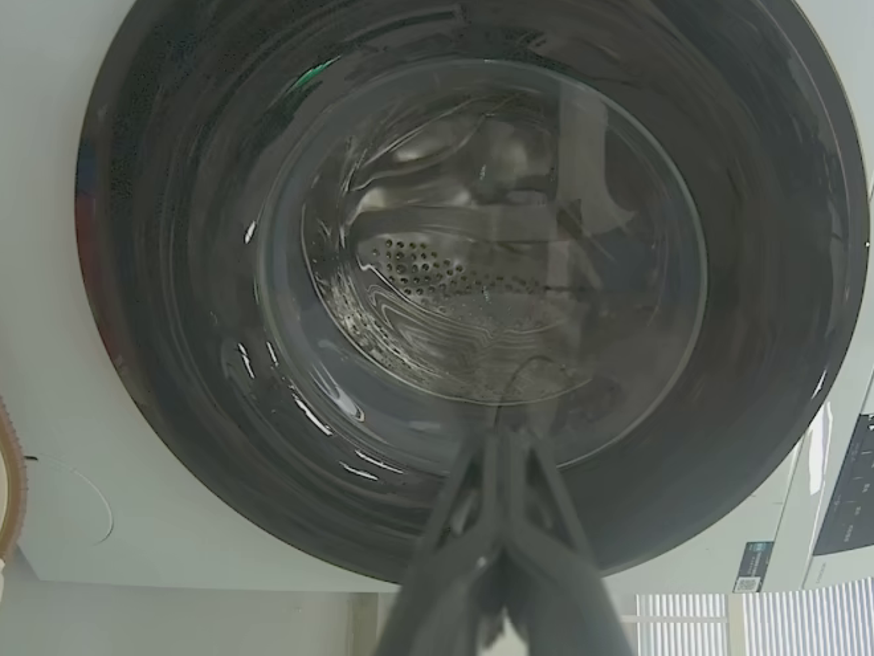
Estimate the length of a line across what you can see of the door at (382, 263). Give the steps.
Physical size ≈ 48.5 cm
Edges: (80, 263), (864, 263)
Size in the image = 864 - 80 = 784 px
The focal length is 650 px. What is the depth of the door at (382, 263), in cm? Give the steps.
Depth = focal length · physical size / size in the image = 650 · 48.5 / 784 = 40.2 cm
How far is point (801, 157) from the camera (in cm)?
36.5
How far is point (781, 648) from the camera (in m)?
1.904
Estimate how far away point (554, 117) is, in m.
0.405
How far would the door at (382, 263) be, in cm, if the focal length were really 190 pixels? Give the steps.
Depth = focal length · physical size / size in the image = 190 · 48.5 / 784 = 11.8 cm
